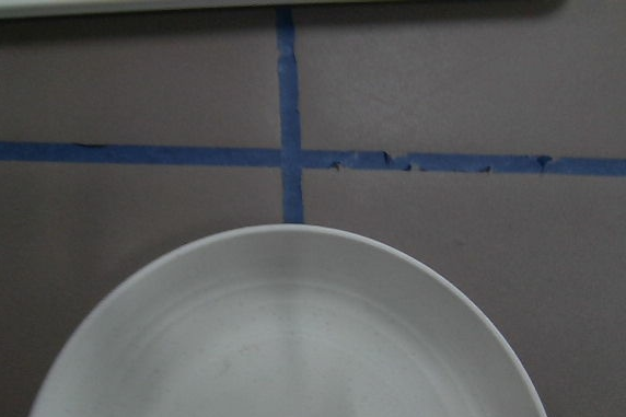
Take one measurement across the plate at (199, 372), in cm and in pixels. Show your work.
True span ~ 18.7 cm
Edge pixels: (48, 374), (526, 374)
Span in pixels = 526 - 48 = 478 px
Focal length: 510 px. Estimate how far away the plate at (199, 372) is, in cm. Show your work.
Depth = focal length * true span / span in pixels = 510 * 18.7 / 478 = 20.0 cm
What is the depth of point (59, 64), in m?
0.258
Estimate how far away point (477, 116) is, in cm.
26.8
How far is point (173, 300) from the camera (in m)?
0.215
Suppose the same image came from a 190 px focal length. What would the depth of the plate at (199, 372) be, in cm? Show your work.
Depth = focal length * true span / span in pixels = 190 * 18.7 / 478 = 7.4 cm
